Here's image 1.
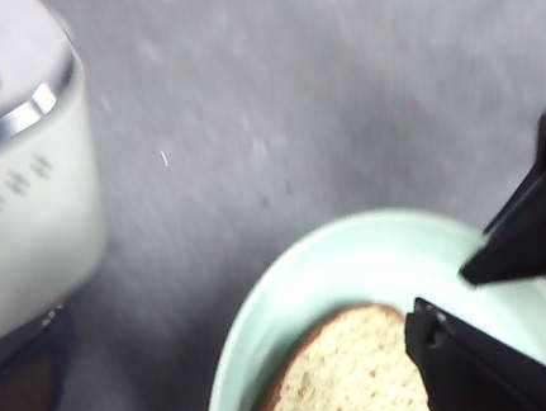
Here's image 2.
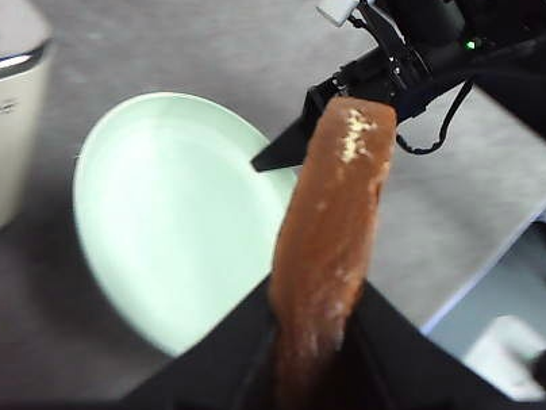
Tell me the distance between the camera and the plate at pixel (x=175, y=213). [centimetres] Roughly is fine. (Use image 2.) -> 48
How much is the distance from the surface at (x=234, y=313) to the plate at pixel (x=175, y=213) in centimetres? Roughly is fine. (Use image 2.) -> 38
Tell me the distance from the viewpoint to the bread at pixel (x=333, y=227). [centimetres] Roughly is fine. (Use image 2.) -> 10
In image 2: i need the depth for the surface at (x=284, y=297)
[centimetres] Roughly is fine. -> 10
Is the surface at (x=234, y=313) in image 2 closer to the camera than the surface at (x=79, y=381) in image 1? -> yes
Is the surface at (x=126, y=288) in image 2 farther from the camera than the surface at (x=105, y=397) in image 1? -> yes
